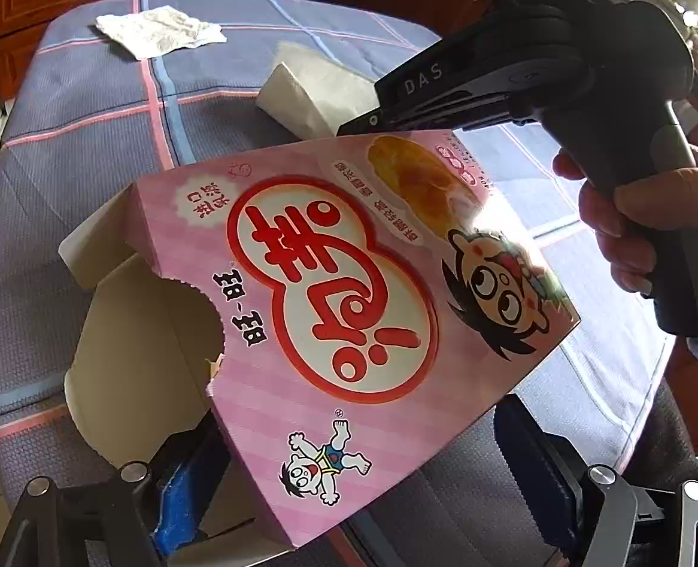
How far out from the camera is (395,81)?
126 millimetres

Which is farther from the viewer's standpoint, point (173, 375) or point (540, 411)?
point (540, 411)

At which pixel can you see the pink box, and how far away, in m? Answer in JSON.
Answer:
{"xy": [352, 297], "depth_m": 0.103}

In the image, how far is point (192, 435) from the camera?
0.084 metres

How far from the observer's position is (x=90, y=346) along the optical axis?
10.9 centimetres

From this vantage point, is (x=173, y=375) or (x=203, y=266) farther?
(x=173, y=375)

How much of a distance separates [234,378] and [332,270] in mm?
42

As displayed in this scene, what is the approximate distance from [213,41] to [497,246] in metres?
0.294

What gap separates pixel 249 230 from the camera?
0.333 feet

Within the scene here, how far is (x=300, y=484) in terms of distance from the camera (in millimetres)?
74

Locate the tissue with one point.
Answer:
[311, 88]

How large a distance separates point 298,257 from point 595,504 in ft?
0.325

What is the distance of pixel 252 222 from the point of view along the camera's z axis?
0.103 metres

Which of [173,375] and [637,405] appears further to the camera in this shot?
[637,405]

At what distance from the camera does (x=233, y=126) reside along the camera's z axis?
0.202m

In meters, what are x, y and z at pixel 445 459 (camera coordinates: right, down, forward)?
(0.039, 0.072, 0.136)

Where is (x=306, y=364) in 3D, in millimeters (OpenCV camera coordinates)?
(-11, 20, 89)

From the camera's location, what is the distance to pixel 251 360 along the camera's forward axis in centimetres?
8.4

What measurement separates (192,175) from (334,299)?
2.27 inches
